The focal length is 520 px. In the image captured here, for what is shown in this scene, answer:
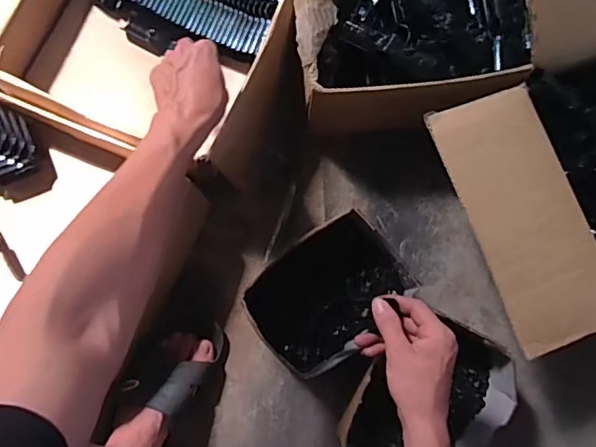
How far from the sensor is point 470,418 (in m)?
0.67

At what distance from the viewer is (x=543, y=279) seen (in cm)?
58.8

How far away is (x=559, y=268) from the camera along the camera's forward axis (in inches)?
23.22

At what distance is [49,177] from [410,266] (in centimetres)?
49.4

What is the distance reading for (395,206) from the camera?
2.450 feet

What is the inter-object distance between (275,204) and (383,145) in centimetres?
17.6

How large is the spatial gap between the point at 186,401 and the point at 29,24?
51.2cm

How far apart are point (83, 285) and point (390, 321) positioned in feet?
0.98

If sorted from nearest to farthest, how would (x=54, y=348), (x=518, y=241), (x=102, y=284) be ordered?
(x=54, y=348) → (x=102, y=284) → (x=518, y=241)

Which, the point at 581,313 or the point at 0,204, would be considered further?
the point at 0,204

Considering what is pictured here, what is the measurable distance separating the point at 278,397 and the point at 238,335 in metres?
0.10

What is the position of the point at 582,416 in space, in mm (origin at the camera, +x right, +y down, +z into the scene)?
(388, 263, 705)

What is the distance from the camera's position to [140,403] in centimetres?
64.8

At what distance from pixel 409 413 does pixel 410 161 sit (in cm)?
37.8

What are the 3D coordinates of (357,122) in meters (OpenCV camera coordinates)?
(0.084, -0.143, 0.733)

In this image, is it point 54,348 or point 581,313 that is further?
point 581,313

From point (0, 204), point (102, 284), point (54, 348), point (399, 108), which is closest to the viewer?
point (54, 348)

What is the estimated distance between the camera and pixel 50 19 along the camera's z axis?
67.4 centimetres

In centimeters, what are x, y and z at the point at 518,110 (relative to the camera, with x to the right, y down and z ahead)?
(25.9, -13.3, 60.6)

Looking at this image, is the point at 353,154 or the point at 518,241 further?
the point at 353,154

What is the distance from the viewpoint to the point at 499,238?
23.19 inches

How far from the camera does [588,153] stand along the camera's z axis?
61.9 centimetres

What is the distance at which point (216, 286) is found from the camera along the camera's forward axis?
0.72 meters
